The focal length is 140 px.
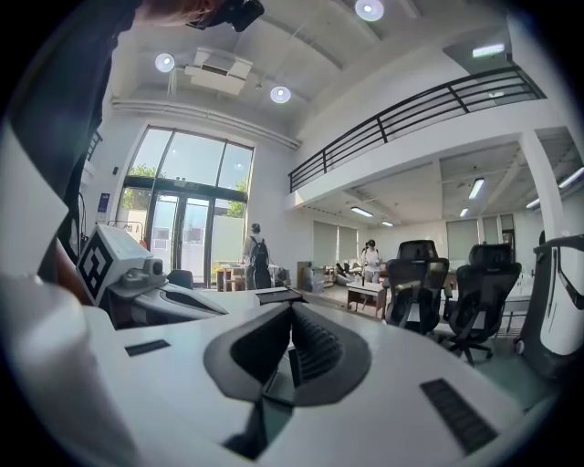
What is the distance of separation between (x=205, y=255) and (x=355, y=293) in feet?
11.814

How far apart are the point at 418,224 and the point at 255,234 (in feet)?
20.291

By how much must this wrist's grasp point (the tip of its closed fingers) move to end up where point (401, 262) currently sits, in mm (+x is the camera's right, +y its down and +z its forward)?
(866, 169, 827)

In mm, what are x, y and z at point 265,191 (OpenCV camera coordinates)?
(-864, -1309, 4052)

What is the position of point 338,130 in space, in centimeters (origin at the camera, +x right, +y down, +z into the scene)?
(111.3, -264.4, 292.1)

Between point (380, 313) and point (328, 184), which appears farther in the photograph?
point (328, 184)

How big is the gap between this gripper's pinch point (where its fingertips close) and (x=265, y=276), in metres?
2.708

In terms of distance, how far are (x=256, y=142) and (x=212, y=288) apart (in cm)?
465.3

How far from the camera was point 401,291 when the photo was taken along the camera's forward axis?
0.954 meters

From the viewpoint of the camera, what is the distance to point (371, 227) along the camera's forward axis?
6244mm

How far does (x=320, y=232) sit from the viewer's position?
5131 millimetres

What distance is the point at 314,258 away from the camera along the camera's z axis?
484.5cm

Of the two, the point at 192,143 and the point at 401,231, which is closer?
the point at 192,143

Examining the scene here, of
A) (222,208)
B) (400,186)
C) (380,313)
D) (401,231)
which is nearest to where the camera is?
(380,313)

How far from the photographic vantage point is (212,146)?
3.428 metres

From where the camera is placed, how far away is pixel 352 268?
6.092 metres

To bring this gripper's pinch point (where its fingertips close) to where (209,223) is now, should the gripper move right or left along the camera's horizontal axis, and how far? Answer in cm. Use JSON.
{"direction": "left", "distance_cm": 226.9}

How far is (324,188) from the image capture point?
299.9cm

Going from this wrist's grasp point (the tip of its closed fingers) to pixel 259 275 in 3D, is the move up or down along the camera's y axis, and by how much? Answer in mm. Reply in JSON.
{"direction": "down", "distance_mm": 735}

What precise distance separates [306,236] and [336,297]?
86.61 inches

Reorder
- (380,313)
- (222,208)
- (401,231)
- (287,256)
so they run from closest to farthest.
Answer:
(380,313) < (222,208) < (287,256) < (401,231)

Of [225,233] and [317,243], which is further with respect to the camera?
[317,243]

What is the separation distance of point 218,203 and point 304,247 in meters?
3.007

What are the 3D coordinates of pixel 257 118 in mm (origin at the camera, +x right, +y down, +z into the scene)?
(-1218, -3899, 3699)

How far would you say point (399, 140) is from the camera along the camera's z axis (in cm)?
159.4

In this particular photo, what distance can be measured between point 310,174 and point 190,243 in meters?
3.757

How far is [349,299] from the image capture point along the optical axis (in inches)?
90.73
